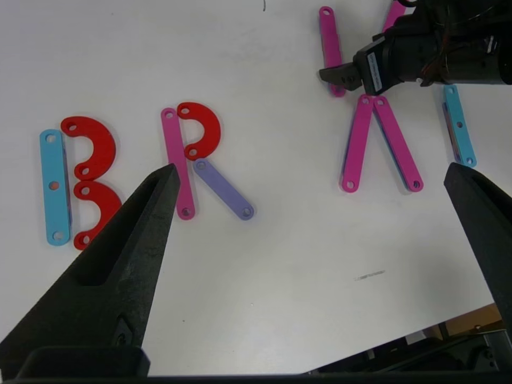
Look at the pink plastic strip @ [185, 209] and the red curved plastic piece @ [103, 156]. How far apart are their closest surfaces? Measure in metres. approximately 0.051 m
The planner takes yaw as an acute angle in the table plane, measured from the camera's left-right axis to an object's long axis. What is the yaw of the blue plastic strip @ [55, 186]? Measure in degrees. approximately 79°
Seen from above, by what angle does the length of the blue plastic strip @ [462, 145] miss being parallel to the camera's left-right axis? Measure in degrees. approximately 86°
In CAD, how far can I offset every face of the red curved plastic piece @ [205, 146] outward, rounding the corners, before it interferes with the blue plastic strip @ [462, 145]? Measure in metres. approximately 0.297 m
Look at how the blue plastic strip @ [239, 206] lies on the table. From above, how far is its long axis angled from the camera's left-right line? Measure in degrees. approximately 45°
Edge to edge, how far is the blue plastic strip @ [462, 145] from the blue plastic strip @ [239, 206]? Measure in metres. approximately 0.273 m
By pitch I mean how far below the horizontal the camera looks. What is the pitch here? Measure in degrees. approximately 76°
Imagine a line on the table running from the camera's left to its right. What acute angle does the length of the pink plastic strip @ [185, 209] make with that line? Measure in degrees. approximately 78°
